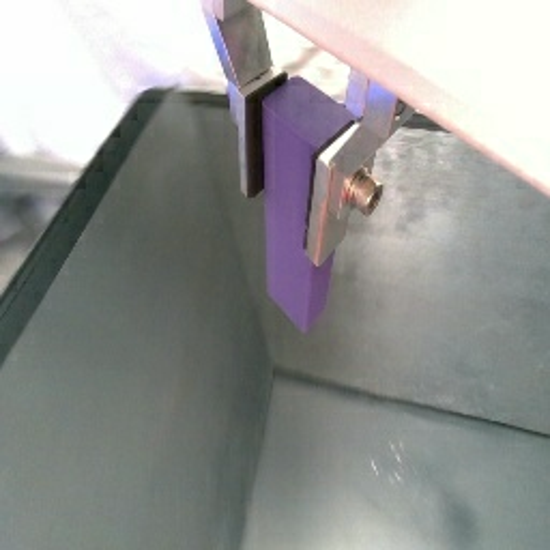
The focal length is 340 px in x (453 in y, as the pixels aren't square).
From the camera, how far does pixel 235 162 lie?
13.79 inches

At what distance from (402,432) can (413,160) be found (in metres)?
0.199

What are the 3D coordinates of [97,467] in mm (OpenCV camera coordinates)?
(-114, 95, 222)

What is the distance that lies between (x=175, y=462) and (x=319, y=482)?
0.445ft

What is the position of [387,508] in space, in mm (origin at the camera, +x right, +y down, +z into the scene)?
(107, 156, 300)

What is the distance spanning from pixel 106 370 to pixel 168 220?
11.3cm

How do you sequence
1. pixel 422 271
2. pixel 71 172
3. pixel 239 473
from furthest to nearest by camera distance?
pixel 71 172, pixel 422 271, pixel 239 473

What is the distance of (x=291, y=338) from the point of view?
1.159 feet

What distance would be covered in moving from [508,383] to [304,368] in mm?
193

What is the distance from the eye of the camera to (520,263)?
11.99 inches

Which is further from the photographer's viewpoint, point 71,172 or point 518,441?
point 71,172

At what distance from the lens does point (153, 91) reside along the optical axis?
0.376 m

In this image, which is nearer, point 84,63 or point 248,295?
point 248,295

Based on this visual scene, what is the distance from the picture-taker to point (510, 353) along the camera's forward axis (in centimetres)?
31.2

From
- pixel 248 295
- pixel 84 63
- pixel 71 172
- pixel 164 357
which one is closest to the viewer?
pixel 164 357

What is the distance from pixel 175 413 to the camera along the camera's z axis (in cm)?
26.8

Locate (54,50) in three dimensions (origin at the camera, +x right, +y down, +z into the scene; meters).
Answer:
(-0.295, -0.235, 0.459)

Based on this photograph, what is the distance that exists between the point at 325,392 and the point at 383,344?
7.0 centimetres

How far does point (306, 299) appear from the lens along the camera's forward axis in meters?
0.180

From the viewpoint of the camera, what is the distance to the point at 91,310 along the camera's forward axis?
0.241 metres

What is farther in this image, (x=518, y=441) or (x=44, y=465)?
(x=518, y=441)

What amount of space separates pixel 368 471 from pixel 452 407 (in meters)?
0.096

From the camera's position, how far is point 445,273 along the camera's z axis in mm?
318
